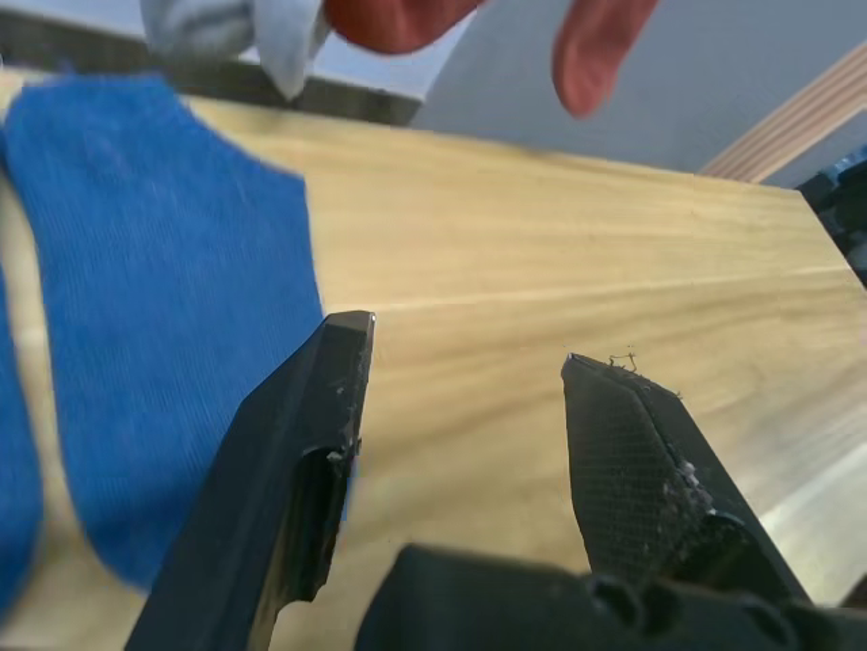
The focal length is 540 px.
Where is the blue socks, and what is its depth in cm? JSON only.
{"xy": [151, 311], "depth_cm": 17.4}
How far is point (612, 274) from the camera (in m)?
0.331
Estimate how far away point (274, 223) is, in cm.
21.2
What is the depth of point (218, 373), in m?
0.174
